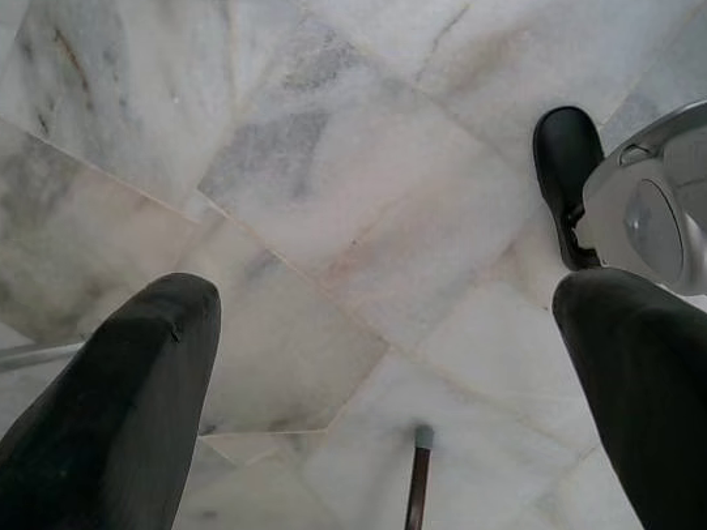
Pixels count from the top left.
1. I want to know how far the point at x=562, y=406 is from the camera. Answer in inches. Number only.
26.1
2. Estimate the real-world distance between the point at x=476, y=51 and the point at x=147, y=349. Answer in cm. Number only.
58.9
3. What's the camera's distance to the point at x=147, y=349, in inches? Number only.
2.7
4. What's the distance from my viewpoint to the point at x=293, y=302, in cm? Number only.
69.7
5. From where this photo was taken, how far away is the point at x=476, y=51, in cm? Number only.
57.8
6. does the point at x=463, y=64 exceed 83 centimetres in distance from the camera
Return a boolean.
false
